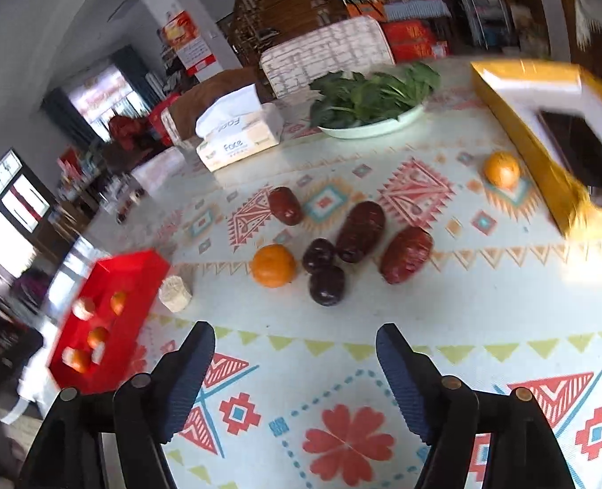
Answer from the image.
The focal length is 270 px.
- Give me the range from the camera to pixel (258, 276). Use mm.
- 213 mm
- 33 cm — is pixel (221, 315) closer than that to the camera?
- yes
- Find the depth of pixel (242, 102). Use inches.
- 15.6 in
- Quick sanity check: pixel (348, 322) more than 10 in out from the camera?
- no
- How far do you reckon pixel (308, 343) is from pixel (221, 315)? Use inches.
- 3.7 in
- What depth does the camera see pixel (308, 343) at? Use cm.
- 18.4 cm
